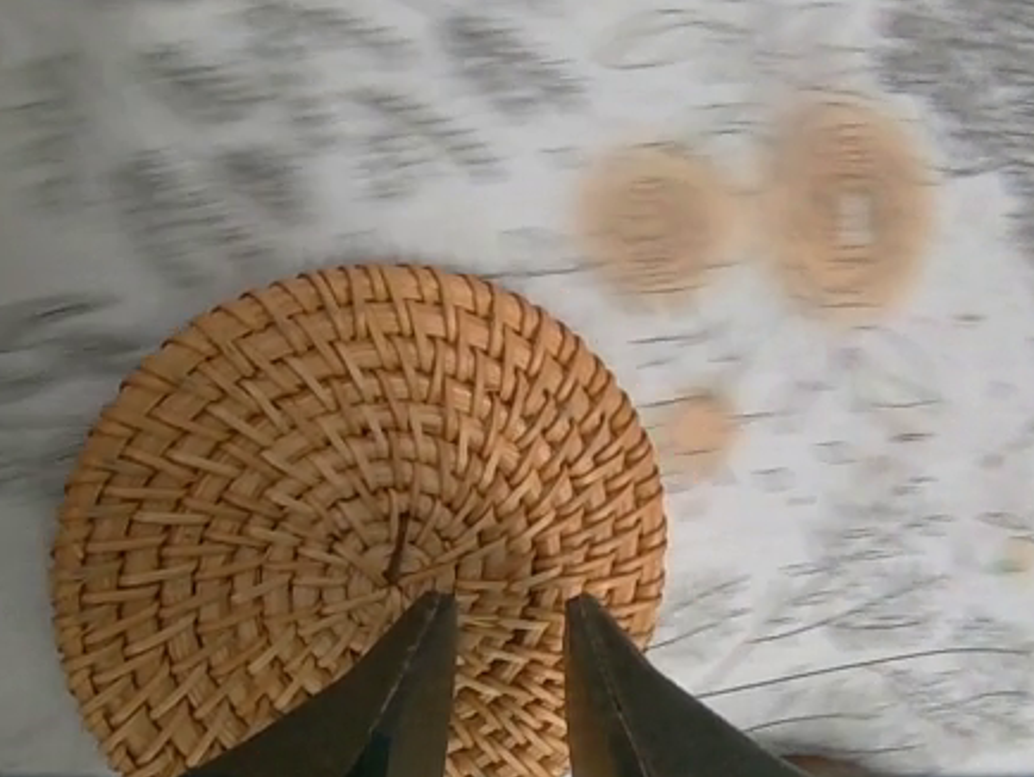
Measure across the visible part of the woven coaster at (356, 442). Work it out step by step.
Physical span ≈ 9.6 cm
Edge pixels: (66, 499), (660, 586)
Span in the image = √((660 - 66)² + (586 - 499)²) = 600 px
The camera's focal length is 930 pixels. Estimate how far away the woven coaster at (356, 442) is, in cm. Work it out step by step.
Depth = focal length × physical span / span in the image = 930 × 9.6 / 600 = 14.9 cm
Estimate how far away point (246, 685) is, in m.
0.14
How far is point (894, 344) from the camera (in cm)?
18.5
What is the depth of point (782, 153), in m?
0.17
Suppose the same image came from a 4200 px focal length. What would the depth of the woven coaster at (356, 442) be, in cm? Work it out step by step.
Depth = focal length × physical span / span in the image = 4200 × 9.6 / 600 = 67.2 cm
